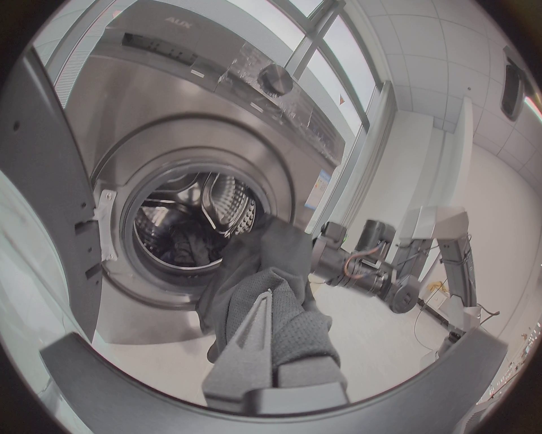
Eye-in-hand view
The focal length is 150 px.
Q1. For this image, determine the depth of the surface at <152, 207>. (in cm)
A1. ~42.0 centimetres

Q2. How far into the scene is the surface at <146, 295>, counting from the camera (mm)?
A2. ~237 millimetres

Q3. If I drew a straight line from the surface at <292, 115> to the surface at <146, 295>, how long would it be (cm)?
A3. ~48.2 centimetres

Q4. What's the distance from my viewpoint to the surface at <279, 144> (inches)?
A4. ~10.3 inches

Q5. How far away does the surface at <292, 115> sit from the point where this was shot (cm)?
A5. ~23.8 centimetres

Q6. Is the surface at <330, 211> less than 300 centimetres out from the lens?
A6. Yes

